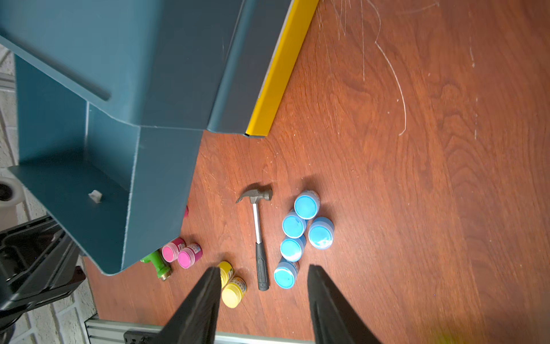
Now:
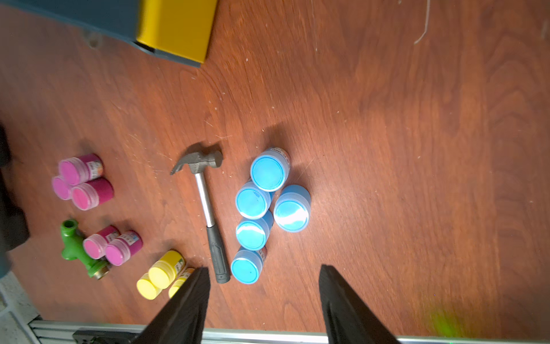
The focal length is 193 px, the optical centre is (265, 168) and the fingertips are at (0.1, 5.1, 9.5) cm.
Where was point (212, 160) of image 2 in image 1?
[267, 195]
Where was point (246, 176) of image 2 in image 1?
[288, 208]
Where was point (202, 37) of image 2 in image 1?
[269, 123]
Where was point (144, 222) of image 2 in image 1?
[207, 237]
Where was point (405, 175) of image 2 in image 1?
[400, 215]
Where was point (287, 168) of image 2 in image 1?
[318, 204]
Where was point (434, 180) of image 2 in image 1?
[421, 221]
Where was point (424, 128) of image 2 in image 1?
[410, 185]
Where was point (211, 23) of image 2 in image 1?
[275, 114]
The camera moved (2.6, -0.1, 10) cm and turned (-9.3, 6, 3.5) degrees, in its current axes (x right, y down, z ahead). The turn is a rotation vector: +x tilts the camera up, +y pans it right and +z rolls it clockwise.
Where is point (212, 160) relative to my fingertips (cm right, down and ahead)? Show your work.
Match in image 1: (267, 195)
Lens distortion: small
Corrected for the turn = (267, 195) rotated by (9.3, -6, -3.5) degrees = (247, 164)
Parallax in x = 247 - 212 = 35 px
Pixels from centre = 247 - 265 = -18 px
Depth = (focal length * move right - pixels from centre * move ahead) / parallax = (193 * 2.6 - (-18) * 10) / 35 = (501.8 - (-180)) / 35 = 681.8 / 35 = 19.5 cm
Right of the camera = (x - centre x) * depth / focal length = (212 - 265) * 19.5 / 193 = -5.4 cm
Down from the camera = (y - centre y) * depth / focal length = (160 - 168) * 19.5 / 193 = -0.8 cm
From the fingertips = (right, down, depth) - fingertips = (-5.4, -0.8, 19.5) - (0.1, 5.1, 9.5) = (-5.5, -5.9, 10.0) cm
Between the fingers? no
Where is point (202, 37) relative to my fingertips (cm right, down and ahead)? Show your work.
Match in image 1: (269, 123)
Lens distortion: small, but non-square pixels can throw off triangulation
Depth ≈ 16.5 cm
Right of the camera ≈ -5.4 cm
Down from the camera ≈ -10.4 cm
From the fingertips = (right, down, depth) - fingertips = (-5.4, -10.4, 16.5) - (0.1, 5.1, 9.5) = (-5.5, -15.5, 7.0) cm
Between the fingers? no
